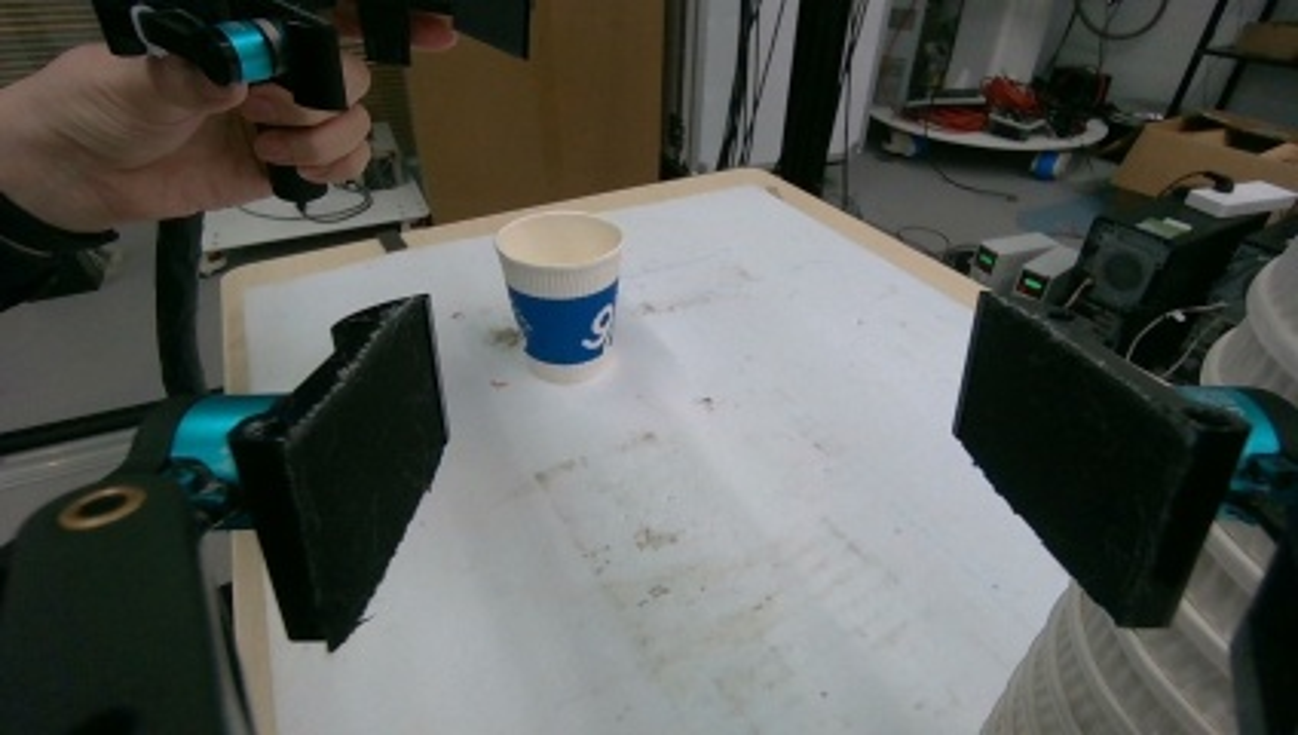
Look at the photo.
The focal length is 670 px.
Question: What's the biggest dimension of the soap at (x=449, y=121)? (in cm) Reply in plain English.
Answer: I can't find the soap in this picture.

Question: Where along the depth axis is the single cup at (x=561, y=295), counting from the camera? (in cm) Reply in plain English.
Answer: Depth: 39.5 cm.

